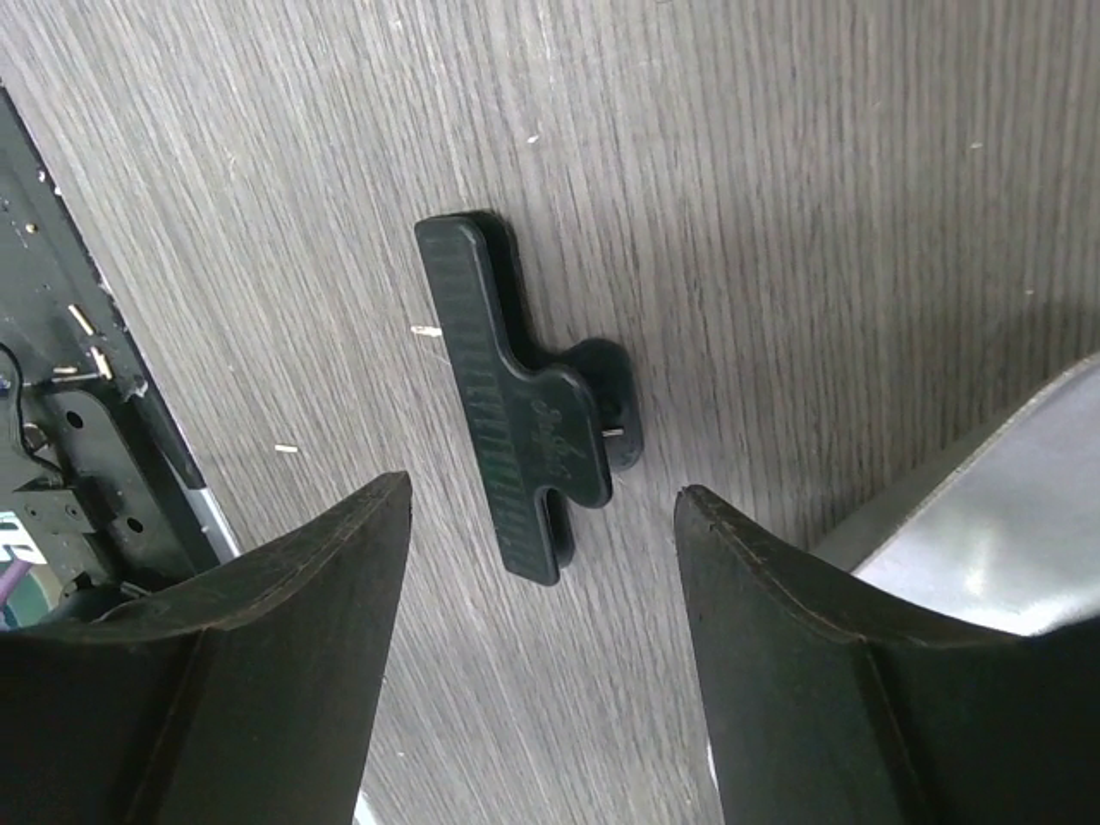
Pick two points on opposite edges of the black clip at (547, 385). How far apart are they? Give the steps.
True size ≈ 4.3 cm
Endpoints: (464, 408), (630, 364)
Size in the image = √((630 − 464)² + (408 − 364)²) = 172 px
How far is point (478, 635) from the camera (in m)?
0.220
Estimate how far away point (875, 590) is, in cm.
8.7
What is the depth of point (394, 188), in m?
0.155
